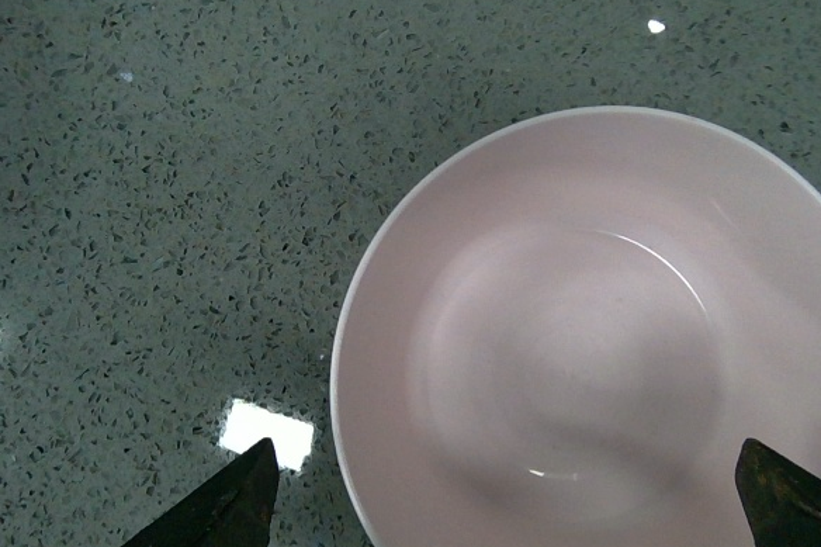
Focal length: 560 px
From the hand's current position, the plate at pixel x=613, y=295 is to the right.
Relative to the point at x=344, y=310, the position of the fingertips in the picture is lower.
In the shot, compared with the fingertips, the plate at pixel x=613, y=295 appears higher.
